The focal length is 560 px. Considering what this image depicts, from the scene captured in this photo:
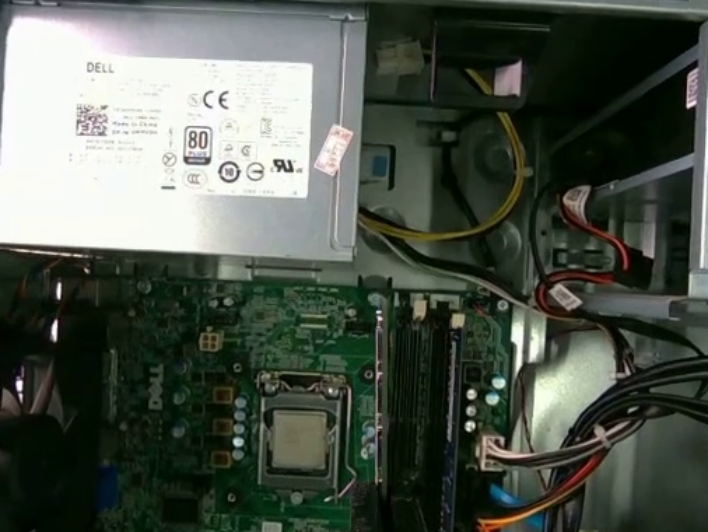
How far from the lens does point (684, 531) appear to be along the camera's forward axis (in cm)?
33.0

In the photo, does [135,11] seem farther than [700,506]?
No

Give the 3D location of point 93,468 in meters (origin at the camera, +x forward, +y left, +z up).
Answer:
(0.261, 0.126, -0.098)

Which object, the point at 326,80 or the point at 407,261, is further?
the point at 407,261

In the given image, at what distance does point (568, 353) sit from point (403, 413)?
10.8 cm

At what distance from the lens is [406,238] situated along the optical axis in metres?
0.32

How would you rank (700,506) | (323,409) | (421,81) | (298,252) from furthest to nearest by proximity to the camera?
1. (700,506)
2. (323,409)
3. (421,81)
4. (298,252)

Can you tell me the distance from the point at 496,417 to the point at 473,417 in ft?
0.05

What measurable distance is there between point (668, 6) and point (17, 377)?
258mm

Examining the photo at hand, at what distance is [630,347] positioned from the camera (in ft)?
0.93

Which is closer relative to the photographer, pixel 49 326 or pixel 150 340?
pixel 49 326

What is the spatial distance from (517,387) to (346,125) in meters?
0.21

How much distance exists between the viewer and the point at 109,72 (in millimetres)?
176

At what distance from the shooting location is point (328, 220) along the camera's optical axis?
6.89 inches

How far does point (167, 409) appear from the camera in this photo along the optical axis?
313mm

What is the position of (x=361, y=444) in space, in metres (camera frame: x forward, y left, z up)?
(0.313, -0.004, -0.102)

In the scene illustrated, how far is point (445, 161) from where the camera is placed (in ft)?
1.07

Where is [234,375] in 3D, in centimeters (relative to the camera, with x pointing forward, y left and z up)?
(31.4, 6.8, -6.3)

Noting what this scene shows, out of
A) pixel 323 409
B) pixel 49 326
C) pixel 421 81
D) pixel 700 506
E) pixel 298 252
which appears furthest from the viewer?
pixel 700 506

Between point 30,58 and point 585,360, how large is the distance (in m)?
0.31

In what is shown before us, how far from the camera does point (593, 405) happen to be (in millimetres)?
268

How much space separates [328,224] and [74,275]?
0.17 m

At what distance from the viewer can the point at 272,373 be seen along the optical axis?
311mm
